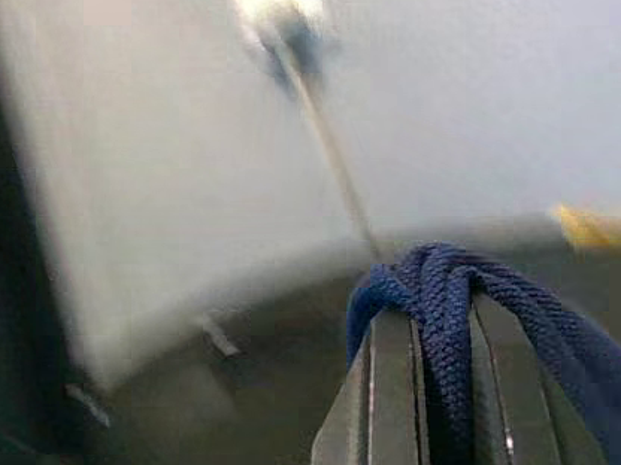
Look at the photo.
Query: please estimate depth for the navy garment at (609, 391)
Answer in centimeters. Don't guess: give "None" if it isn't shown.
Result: ~10.2 cm.
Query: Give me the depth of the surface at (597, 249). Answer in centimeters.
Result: ~29.7 cm.
